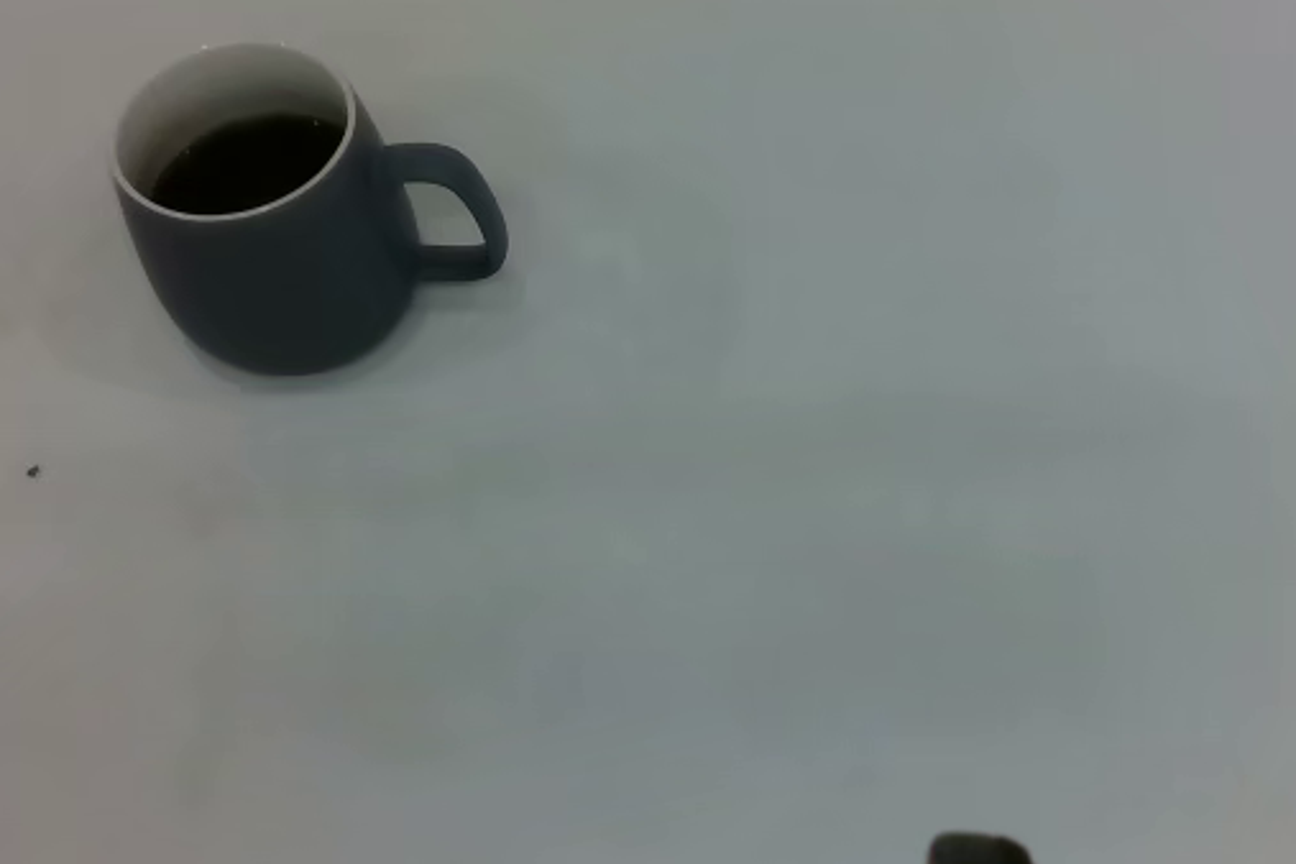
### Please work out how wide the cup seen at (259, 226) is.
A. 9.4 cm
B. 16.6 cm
A

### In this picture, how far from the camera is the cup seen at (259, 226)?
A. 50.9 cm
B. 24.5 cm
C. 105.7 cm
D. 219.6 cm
A

